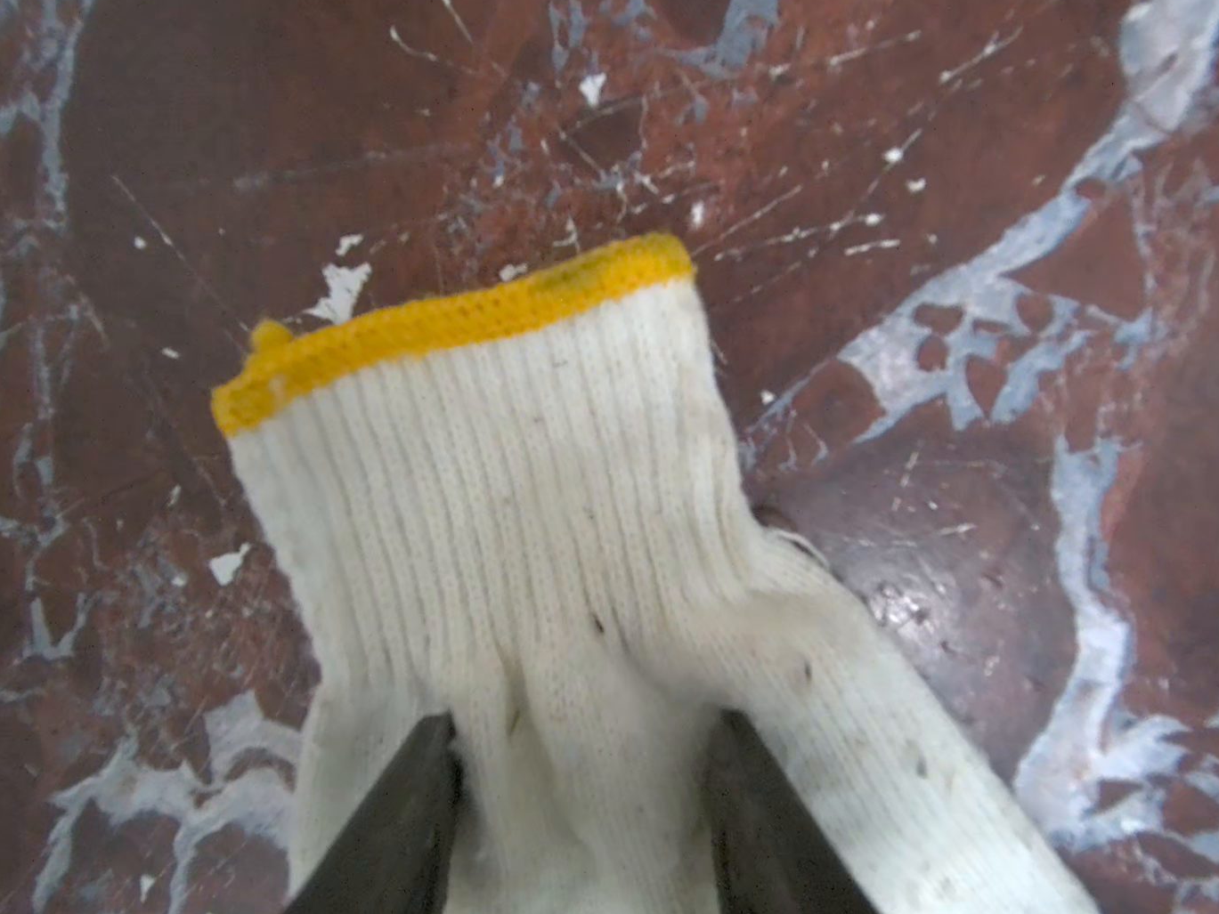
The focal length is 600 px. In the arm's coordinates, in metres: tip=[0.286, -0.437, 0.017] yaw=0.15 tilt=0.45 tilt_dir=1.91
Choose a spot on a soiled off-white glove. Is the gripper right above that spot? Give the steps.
Soiled off-white glove: pixel (484, 448)
Going straight down, the gripper lands at: (583, 726)
Offset right in the image ≈ -0.014 m
Offset up in the image ≈ 0.045 m
Image right, in the arm's axes = (cos(yaw), sin(yaw)) = (cos(0.15), sin(0.15)) = (0.989, 0.149)
Image up, in the arm's axes = (-sin(yaw), cos(yaw)) = (-0.149, 0.989)
Move = offset right * image right + offset up * image up = -0.014 * (0.989, 0.149) + 0.045 * (-0.149, 0.989) = (-0.021, 0.042) m
Goal = tip + move = (0.286, -0.437) + (-0.021, 0.042) = (0.265, -0.395) m
Length of the move = sqrt((-0.021)^2 + 0.042^2) = 0.047 m
Lined up (within 0.02 m)? 0.047 >= 0.02, so no
